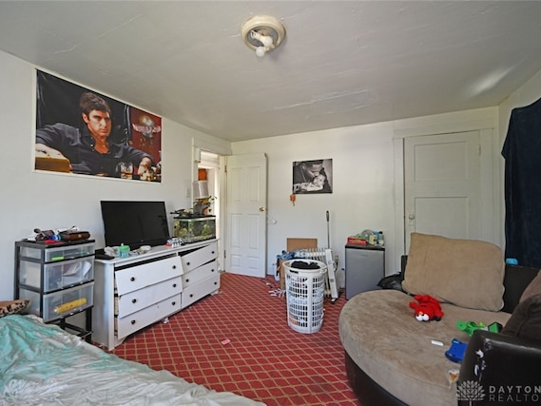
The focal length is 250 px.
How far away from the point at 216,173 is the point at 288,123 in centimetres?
180

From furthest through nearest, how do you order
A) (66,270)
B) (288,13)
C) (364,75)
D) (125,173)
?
1. (125,173)
2. (364,75)
3. (66,270)
4. (288,13)

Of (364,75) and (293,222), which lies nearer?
(364,75)

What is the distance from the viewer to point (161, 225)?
2821 mm

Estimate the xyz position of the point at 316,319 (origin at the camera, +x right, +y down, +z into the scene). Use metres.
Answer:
(0.42, 1.09, 2.32)

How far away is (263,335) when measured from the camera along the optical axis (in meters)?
2.24

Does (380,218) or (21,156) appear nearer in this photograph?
(21,156)

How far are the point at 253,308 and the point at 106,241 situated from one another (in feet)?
5.56

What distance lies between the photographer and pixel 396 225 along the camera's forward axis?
11.2ft

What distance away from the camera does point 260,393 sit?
153cm

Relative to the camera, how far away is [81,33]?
5.02 ft

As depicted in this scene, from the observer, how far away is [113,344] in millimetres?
1934

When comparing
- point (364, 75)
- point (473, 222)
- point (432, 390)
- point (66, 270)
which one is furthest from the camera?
point (473, 222)

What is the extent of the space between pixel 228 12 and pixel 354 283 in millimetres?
3008

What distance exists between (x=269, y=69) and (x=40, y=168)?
2.03 m

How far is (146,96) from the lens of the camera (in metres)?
2.46

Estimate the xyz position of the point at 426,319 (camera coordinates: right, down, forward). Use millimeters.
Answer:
(981, 735, 1618)

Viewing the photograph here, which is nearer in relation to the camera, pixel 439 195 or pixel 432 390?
pixel 432 390

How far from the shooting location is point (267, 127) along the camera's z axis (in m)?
3.63

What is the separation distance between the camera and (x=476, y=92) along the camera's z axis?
2.61 m

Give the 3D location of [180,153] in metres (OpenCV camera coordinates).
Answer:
(-1.25, -0.68, 3.31)

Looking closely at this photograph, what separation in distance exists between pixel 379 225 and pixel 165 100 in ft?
10.3

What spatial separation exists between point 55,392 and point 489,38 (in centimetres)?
304
